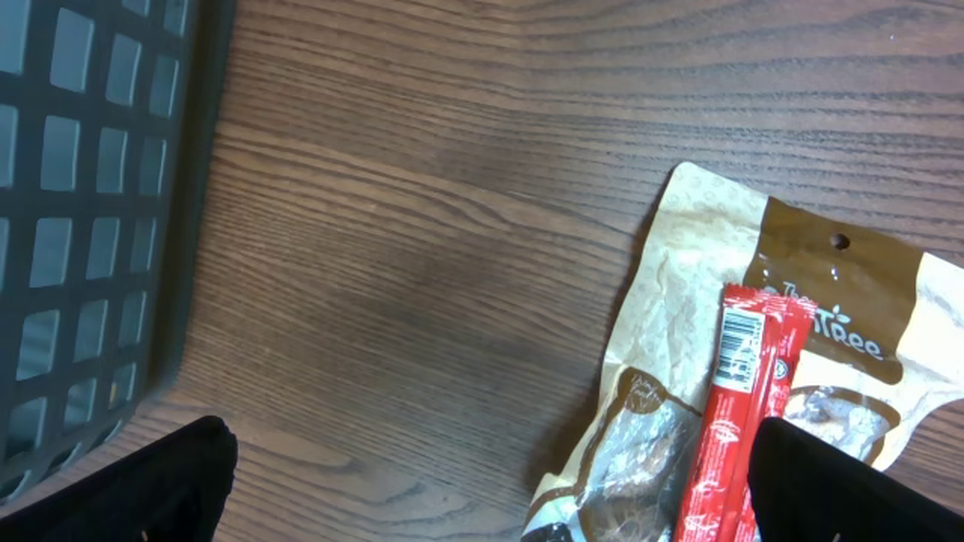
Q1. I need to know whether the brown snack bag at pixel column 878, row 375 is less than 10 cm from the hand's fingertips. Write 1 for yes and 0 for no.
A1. 0

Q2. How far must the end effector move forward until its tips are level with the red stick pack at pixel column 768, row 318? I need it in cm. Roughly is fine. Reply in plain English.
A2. The fingertips would come level with the red stick pack at pixel column 768, row 318 after a forward move of 10 cm.

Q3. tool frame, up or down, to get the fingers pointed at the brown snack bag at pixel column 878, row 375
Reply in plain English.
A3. For pointing at the brown snack bag at pixel column 878, row 375, the required vertical shift in gripper coordinates is down.

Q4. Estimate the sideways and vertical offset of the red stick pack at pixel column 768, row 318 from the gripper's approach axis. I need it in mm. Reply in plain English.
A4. To center the red stick pack at pixel column 768, row 318 on the tool axis, the gripper moves 117 mm right and 32 mm down.

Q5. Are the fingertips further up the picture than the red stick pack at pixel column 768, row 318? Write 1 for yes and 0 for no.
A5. 0.

